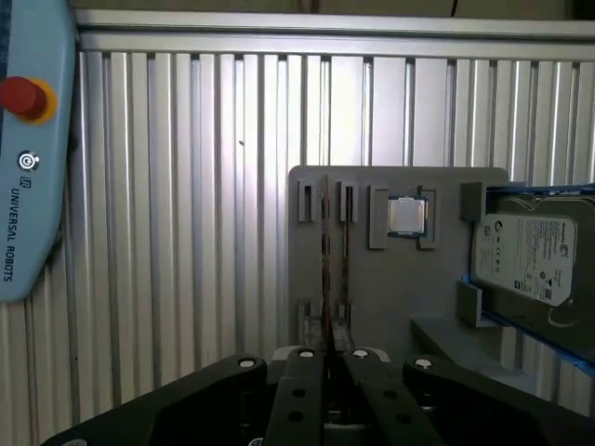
1. From the camera's point of view, is the silver hard drive near (525, 255) more than 190 mm away? True or false?
true
2. i need the depth for the pale blue pendant near (28, 158)
Report lengths in millimeters. Answer in a sentence.
The picture puts the pale blue pendant near (28, 158) at a depth of 300 mm.
3. Am I right that the point at (238, 25) is closer to the camera than the point at (546, 410), or not? True or false?
false
4. Which one's nearer, the square processor near (406, 216) or the point at (535, 251)? Answer in a sentence.
Of the square processor near (406, 216) and the point at (535, 251), the lower depth value goes to the point at (535, 251).
5. Check whether the distance from the camera to the grey fixture near (400, 297) is below 700 mm. True or false?
true
6. please estimate depth for the point at (64, 217)
Report lengths in millimeters. Answer in a sentence.
The camera sees the point at (64, 217) at a depth of 337 mm.
7. From where this photo was taken, how far away is the point at (266, 57)? Report lengths in millimeters. Tell me briefly.
The depth of the point at (266, 57) is 332 mm.
